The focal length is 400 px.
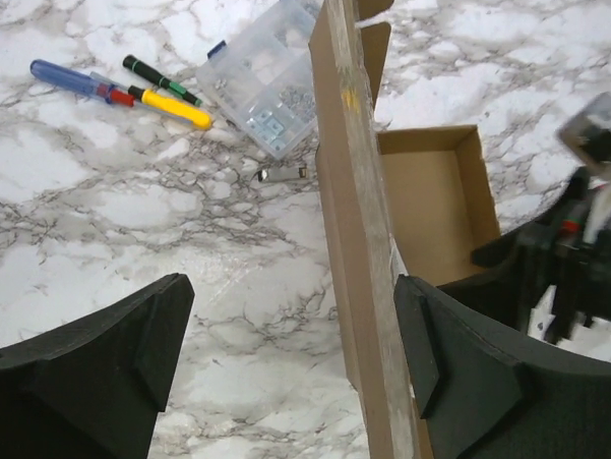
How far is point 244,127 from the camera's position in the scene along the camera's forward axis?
44.3cm

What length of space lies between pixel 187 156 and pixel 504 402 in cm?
45.2

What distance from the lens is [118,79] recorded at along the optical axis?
47.6cm

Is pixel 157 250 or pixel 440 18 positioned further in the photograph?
pixel 440 18

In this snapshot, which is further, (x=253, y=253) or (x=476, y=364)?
(x=253, y=253)

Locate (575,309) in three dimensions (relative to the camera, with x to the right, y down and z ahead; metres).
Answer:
(0.172, 0.051, 0.248)

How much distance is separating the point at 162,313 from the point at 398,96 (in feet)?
1.524

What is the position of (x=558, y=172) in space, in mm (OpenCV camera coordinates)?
(332, -75, 515)

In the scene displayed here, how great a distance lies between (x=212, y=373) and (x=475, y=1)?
23.25 inches

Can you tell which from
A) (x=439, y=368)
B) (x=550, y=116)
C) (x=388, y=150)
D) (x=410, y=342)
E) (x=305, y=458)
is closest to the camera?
(x=439, y=368)

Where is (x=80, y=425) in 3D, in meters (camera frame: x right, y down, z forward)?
(-0.045, 0.040, 0.080)

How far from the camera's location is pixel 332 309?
1.498 feet

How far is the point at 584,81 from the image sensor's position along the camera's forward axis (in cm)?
54.2

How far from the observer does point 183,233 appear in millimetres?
455

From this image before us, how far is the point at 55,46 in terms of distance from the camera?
0.477m

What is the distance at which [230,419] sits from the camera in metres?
0.427

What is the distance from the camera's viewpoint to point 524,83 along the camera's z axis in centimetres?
53.2

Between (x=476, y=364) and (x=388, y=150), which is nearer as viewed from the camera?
(x=476, y=364)

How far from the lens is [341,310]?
0.437 meters

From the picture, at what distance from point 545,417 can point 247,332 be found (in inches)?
16.05

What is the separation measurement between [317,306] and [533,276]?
25.8 centimetres

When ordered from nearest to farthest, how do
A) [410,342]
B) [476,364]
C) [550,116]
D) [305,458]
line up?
[476,364] → [410,342] → [305,458] → [550,116]

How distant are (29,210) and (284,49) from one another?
342mm
